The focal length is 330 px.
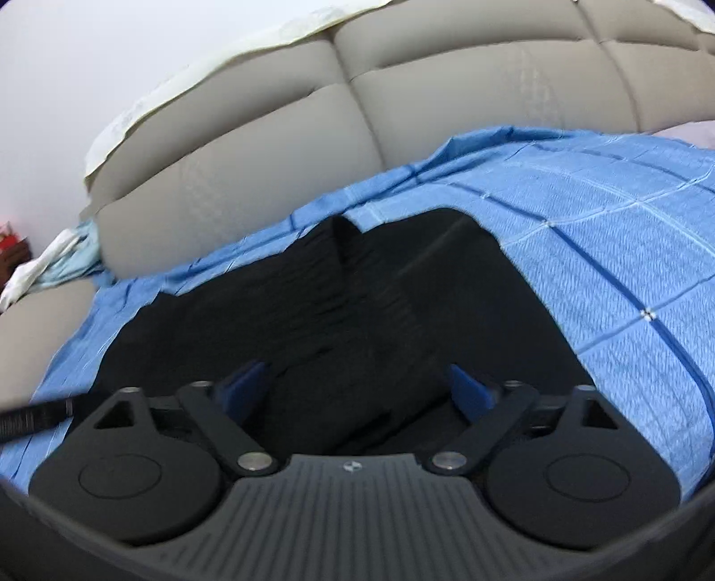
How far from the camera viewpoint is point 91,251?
620 millimetres

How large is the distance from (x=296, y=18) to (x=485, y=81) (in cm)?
42.5

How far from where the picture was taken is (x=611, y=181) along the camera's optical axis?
9.60 inches

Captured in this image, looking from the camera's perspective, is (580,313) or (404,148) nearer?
(580,313)

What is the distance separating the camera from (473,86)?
50.8cm

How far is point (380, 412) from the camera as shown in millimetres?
117

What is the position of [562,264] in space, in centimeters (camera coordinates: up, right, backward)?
(1.2, 13.0, -17.9)

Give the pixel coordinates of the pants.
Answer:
(339, 304)

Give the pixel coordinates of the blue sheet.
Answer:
(603, 250)

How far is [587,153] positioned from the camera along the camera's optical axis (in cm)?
35.1

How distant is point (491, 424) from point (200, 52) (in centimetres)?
90.7

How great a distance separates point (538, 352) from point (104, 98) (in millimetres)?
1172

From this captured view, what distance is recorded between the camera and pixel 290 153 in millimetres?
560

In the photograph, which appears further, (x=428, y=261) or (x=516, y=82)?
(x=516, y=82)

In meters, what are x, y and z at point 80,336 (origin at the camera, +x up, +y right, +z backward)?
(-0.103, -0.529, -0.475)

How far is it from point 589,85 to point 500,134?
12.01 inches

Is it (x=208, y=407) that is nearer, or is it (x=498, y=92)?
(x=208, y=407)

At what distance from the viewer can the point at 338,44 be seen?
1.846 feet

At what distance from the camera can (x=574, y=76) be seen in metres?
0.482
